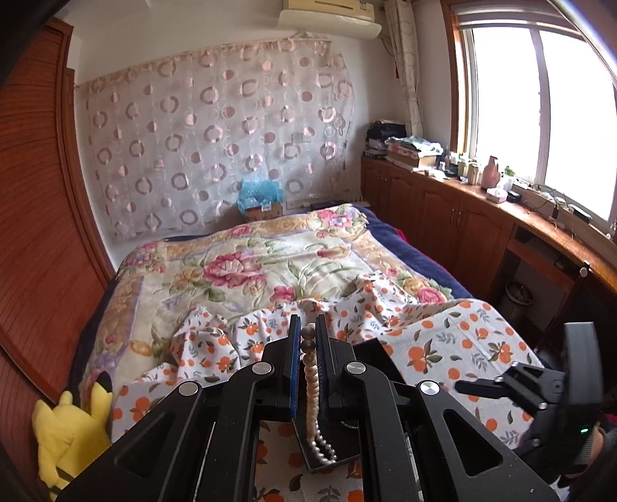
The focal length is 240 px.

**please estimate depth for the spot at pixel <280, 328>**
69.8 cm.

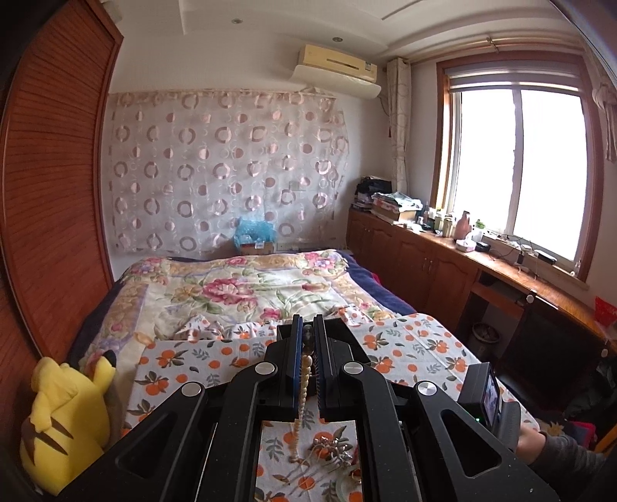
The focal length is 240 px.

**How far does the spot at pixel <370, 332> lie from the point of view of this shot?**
49.4 cm.

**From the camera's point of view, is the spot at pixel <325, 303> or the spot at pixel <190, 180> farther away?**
The spot at pixel <190, 180>.

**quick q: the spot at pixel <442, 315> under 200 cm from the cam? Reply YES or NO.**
YES.

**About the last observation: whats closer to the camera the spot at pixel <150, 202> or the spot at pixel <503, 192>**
The spot at pixel <503, 192>.

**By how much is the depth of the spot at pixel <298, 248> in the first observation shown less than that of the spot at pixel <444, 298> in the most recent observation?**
29.2 cm.

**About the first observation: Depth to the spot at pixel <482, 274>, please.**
114.4 cm.

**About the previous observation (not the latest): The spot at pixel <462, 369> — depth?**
27.0 cm.

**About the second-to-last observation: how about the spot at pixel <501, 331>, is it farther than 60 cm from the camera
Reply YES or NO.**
NO.

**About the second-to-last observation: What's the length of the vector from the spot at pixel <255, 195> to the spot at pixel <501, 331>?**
185.8 cm.

